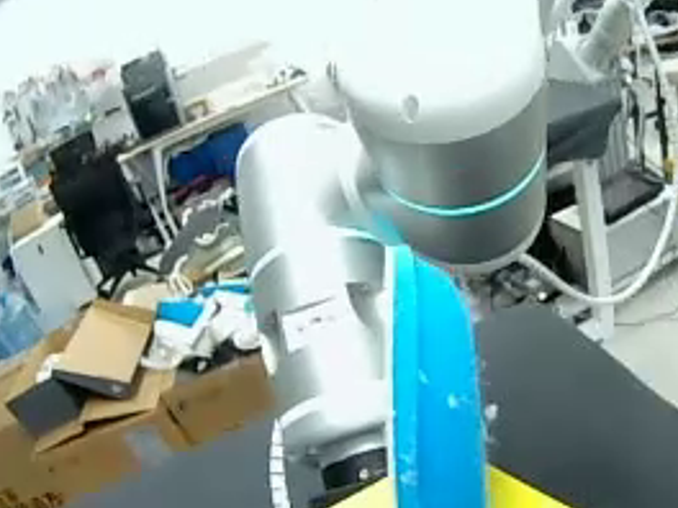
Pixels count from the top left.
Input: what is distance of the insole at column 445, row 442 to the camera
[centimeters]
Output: From where the picture was taken, the insole at column 445, row 442 is about 8.0 cm away.
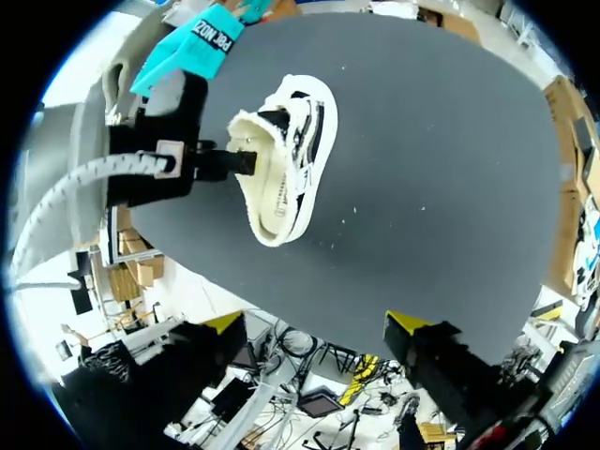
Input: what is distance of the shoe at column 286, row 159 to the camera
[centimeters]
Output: From where the picture was taken, the shoe at column 286, row 159 is about 18.7 cm away.
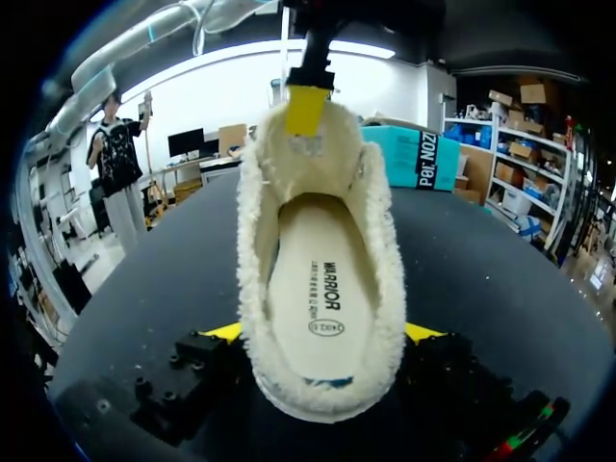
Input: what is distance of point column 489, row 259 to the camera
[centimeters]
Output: From where the picture was taken, point column 489, row 259 is about 18.5 cm away.
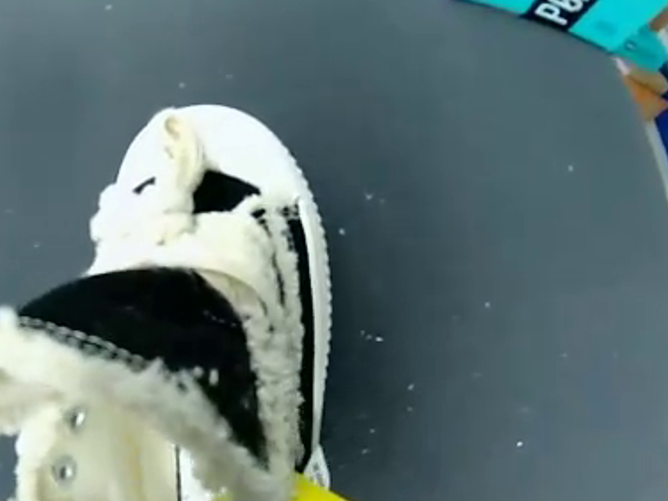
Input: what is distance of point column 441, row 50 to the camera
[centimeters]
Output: From where the picture was taken, point column 441, row 50 is about 23.5 cm away.
